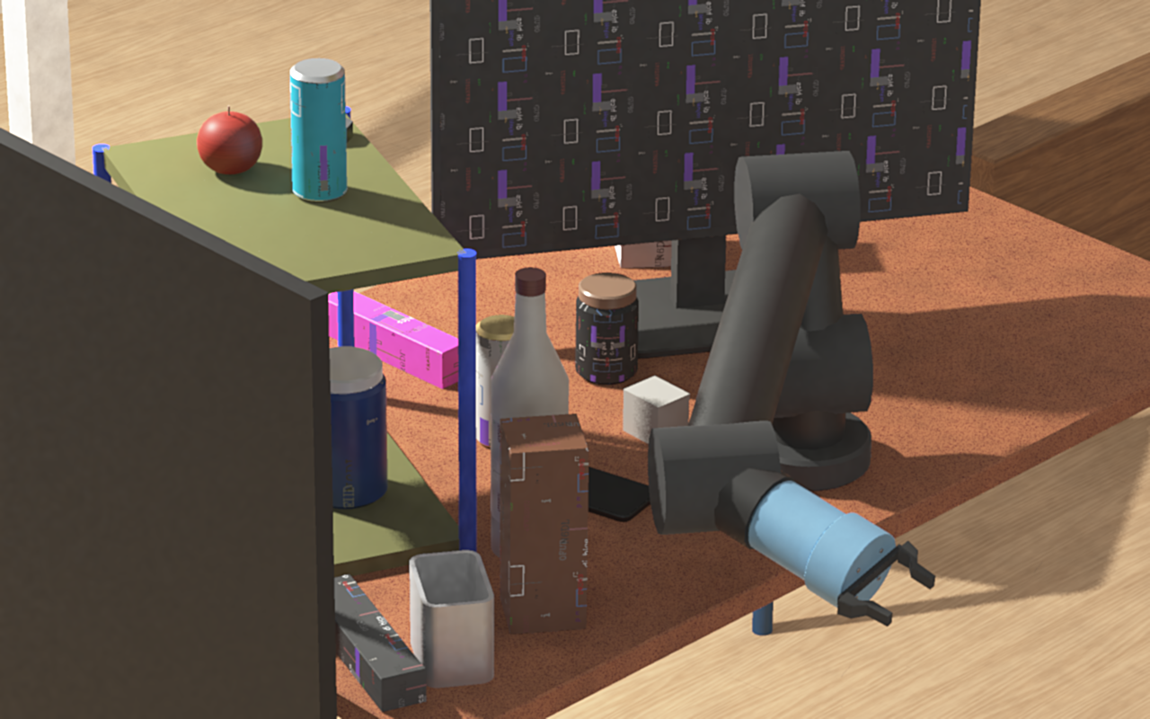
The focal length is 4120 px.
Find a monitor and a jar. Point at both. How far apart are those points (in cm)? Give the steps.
Monitor: pixel (677, 120), depth ≈ 440.6 cm
Jar: pixel (358, 427), depth ≈ 406.4 cm
Difference across the image ≈ 45.7 cm
Depth difference = 440.6 − 406.4 = 34.2 cm
Distance = √(difference across the image² + depth difference²) = √(45.7² + 34.2²) = 57.1 cm
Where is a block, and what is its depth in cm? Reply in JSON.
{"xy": [653, 407], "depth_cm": 424.7}
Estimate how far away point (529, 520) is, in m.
3.88
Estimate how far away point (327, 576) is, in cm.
355.9
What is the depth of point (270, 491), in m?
3.56
